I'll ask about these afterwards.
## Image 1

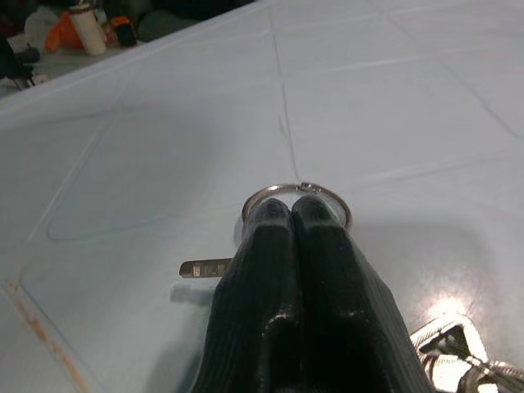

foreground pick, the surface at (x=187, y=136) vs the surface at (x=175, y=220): the surface at (x=175, y=220)
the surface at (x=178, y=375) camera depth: 8.7 cm
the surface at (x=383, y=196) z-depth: 12.8 cm
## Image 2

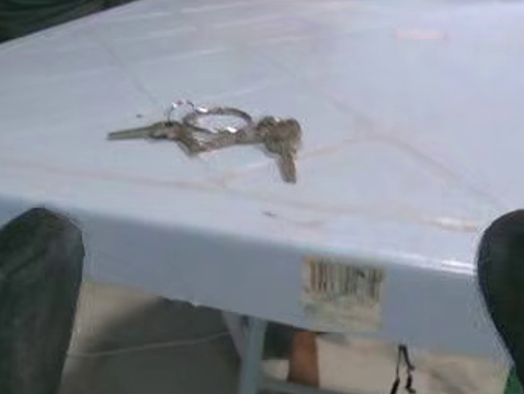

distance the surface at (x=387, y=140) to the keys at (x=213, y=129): 9.8 cm
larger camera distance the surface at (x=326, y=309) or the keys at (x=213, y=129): the keys at (x=213, y=129)
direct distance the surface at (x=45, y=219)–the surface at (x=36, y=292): 1.6 cm
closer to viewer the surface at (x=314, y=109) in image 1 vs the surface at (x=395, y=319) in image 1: the surface at (x=395, y=319) in image 1
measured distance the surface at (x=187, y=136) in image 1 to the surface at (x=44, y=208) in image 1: 7.5 cm
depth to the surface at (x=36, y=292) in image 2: 7.8 cm
